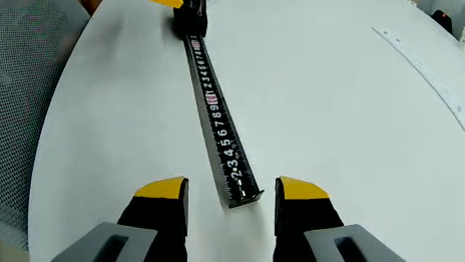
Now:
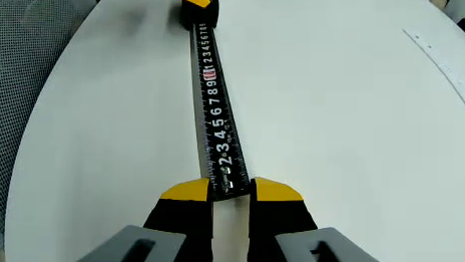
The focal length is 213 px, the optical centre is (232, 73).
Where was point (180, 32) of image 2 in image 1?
[175, 43]
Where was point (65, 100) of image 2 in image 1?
[77, 109]
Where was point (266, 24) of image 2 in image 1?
[249, 31]
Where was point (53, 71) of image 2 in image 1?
[59, 83]
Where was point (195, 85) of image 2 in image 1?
[195, 87]
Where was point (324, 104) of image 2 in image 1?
[303, 96]
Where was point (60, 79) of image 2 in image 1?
[68, 90]
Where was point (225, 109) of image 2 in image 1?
[223, 105]
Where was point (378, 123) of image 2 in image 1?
[351, 109]
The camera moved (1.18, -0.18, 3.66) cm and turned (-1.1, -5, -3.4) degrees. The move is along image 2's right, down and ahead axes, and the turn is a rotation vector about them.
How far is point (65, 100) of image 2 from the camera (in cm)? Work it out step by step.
Same point in image 1: (77, 109)
Lens distortion: too large to triangulate
Estimated depth ≈ 16.5 cm
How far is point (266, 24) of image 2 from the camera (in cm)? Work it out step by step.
Same point in image 1: (249, 31)
Lens distortion: small
With the camera's turn undone = (249, 31) rotated by (1.1, 5, 3.4) degrees = (271, 28)
Shift in x = 271 − 266 = 5 px, too small to triangulate
Estimated depth ≈ 26.6 cm
